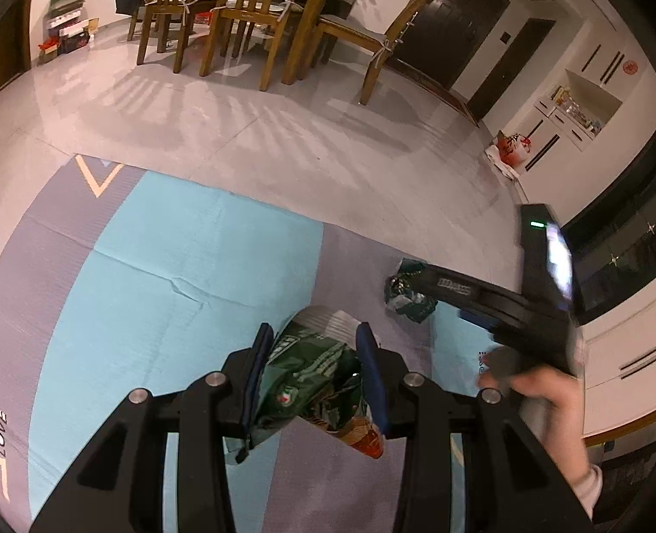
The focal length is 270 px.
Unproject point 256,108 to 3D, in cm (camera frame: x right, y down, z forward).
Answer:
(-29.2, -66.6, 94.3)

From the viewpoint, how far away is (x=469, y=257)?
3.188ft

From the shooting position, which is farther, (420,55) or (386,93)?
(420,55)

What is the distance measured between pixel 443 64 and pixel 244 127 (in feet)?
12.379

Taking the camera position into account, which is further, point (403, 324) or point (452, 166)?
point (452, 166)

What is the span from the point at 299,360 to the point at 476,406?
6.3 cm

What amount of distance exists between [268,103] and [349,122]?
39.9cm

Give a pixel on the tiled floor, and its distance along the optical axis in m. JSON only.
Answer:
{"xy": [280, 130], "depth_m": 0.913}

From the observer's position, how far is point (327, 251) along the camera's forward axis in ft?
0.977

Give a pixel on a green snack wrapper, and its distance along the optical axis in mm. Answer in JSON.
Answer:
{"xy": [311, 375], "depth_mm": 89}

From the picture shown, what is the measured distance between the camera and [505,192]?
1.648 m

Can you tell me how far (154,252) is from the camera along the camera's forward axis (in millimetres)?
219

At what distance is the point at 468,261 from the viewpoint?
95.3 cm

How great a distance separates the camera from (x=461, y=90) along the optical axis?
3061 mm

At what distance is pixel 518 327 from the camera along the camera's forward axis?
0.123 m

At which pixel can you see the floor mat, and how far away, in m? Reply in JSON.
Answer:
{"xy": [152, 267], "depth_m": 0.212}

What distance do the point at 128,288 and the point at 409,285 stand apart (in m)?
0.283

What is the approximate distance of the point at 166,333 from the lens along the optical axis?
19.2 centimetres

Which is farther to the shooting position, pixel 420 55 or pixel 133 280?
pixel 420 55

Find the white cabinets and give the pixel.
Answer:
[582,112]

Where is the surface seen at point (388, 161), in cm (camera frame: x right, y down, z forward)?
(26.9, -45.7, 107.5)
